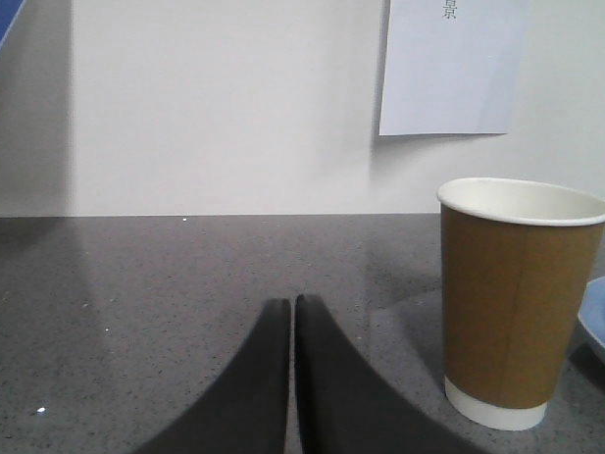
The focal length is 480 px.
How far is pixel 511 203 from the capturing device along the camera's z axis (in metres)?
0.308

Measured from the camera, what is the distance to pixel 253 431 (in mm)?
66

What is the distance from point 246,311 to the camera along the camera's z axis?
402 mm

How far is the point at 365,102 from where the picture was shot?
0.630 meters

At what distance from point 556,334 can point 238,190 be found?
45.9cm

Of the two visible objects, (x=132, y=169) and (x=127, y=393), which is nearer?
(x=127, y=393)

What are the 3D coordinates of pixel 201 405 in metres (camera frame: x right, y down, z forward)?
(-0.015, 0.027, 0.073)

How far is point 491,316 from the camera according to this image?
0.862 feet

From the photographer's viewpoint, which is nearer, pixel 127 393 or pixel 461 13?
pixel 127 393

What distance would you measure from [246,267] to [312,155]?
21.7cm

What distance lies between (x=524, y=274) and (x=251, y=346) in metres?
0.194

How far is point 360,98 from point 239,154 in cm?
17.4

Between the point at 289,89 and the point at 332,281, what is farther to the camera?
the point at 289,89

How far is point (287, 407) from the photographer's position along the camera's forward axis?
10.7 cm

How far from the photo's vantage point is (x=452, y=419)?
28.8 cm

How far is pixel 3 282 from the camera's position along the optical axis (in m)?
0.440

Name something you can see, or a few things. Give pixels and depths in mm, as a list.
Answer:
- cup (516, 297): 252 mm

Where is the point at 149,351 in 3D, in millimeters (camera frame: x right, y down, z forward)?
(-107, 87, 342)
